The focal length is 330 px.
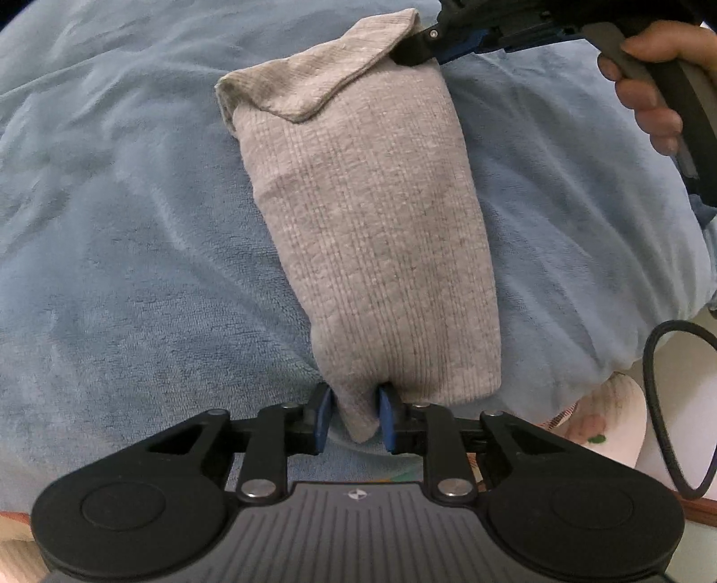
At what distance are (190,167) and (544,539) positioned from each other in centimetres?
19.4

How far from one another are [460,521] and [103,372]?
16.2 cm

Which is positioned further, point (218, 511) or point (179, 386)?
point (179, 386)

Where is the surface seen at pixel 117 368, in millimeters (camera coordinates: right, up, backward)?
(-117, -29, -126)

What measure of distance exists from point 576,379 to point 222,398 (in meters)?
0.196

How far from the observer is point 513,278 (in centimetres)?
16.4

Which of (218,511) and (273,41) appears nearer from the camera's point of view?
(218,511)

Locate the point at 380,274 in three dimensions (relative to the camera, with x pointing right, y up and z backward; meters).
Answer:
(0.007, 0.012, -0.120)

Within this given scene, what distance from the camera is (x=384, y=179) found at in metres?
0.123

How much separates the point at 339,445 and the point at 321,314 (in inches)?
2.62

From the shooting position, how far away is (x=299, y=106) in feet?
0.405

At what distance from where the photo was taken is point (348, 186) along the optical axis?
0.123 m

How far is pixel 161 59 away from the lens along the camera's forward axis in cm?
14.0

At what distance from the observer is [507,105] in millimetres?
168

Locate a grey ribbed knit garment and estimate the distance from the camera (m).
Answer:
(372, 233), 0.121 m

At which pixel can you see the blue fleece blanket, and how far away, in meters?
(135, 269), 0.135 meters

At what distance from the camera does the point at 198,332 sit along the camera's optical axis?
13.5 centimetres

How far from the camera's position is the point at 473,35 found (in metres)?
0.123

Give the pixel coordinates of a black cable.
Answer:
(654, 403)
